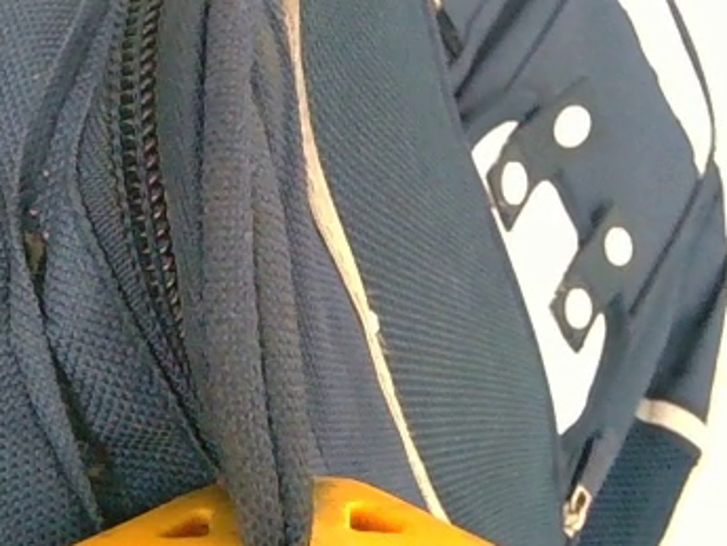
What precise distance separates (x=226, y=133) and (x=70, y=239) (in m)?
0.022

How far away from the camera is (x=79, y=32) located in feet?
0.322

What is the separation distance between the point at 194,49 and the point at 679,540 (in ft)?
1.398

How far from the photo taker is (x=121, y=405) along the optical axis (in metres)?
0.088

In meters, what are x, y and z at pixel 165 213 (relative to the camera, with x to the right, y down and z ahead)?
(-0.021, -0.006, 0.087)

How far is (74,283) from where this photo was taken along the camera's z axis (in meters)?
0.089

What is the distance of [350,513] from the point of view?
84 mm

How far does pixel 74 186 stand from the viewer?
0.301 feet

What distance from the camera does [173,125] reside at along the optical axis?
0.287ft

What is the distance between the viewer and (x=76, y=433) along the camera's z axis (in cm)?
8.7

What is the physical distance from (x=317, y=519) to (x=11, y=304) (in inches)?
1.55

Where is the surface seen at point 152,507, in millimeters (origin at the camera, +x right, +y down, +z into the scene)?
(-23, 25, 89)

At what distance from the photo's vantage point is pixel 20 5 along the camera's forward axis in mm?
96

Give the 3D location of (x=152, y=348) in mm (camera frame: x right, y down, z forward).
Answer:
(-23, 8, 89)

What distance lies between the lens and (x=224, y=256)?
3.21 inches
